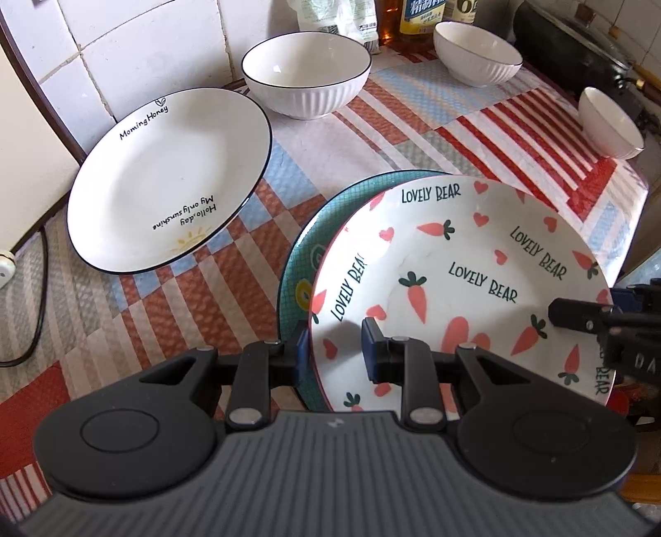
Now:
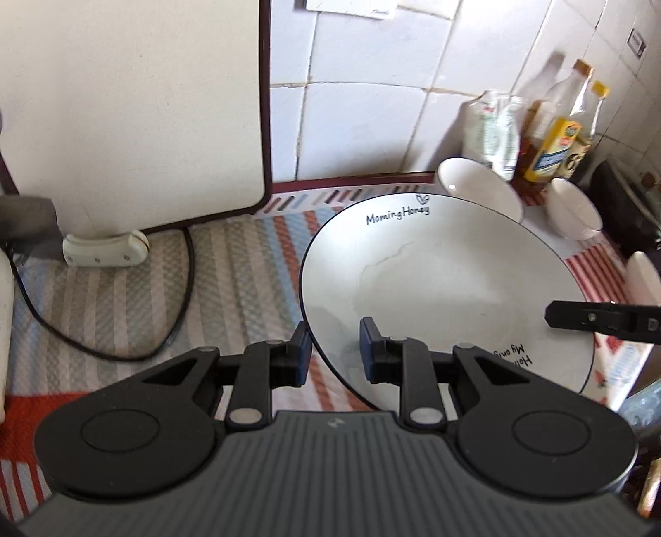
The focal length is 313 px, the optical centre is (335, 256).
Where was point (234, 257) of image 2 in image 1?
hidden
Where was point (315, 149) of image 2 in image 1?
[124, 101]
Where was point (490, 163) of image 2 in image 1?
[333, 28]
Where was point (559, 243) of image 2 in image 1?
[469, 94]
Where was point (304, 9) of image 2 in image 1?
[43, 3]
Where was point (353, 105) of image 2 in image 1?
[135, 44]
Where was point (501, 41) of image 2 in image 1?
out of view
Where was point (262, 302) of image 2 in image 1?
[89, 271]
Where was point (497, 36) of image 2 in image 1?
out of view
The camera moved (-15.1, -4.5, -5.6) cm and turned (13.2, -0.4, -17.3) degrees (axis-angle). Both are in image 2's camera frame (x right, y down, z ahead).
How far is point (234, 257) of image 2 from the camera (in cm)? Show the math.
In image 1: hidden, so can't triangulate
Depth by eye ≈ 28.5 cm
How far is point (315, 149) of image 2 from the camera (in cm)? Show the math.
In image 1: (124, 101)
Lens distortion: too large to triangulate
Depth by eye ≈ 34.1 cm
